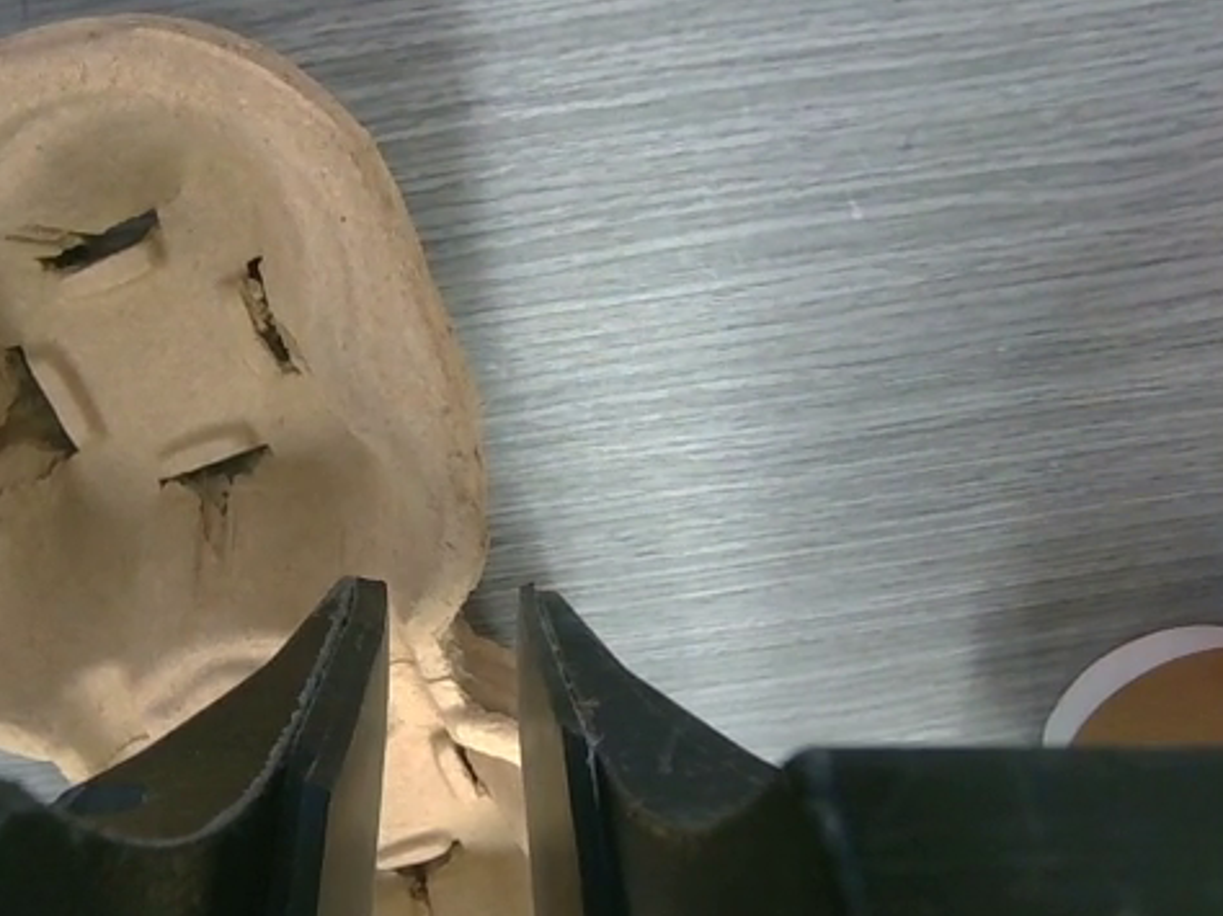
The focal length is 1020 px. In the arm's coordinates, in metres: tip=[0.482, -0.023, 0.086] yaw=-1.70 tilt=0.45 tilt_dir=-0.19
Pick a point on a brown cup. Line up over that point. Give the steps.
Brown cup: at (1193, 697)
Going straight down, the gripper lands at: (448, 583)
Gap right in the picture ≈ 0.165 m
Gap up in the picture ≈ -0.057 m
Picture right, in the arm's axes = (cos(yaw), sin(yaw)) = (cos(-1.70), sin(-1.70)) = (-0.129, -0.992)
Picture up, in the arm's axes = (-sin(yaw), cos(yaw)) = (0.992, -0.129)
Move = gap right · picture right + gap up · picture up = 0.165 · (-0.129, -0.992) + (-0.057) · (0.992, -0.129) = (-0.078, -0.156) m
Goal = tip + move = (0.482, -0.023) + (-0.078, -0.156) = (0.404, -0.179) m
Distance to move = √((-0.078)² + (-0.156)²) = 0.174 m
Lined up to begin with (within 0.02 m)? 0.174 ≥ 0.02, so no
